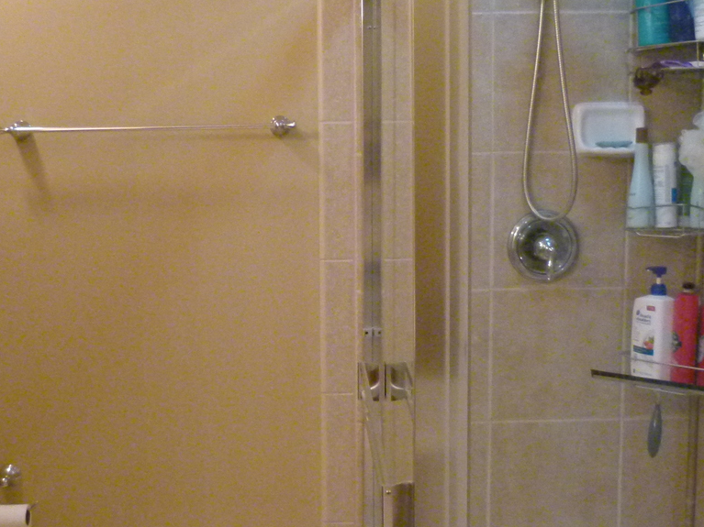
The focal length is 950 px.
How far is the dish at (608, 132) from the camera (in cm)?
223.9
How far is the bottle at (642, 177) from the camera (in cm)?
207.5
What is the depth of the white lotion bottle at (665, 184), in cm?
215.0
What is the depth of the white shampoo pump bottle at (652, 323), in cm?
210.2
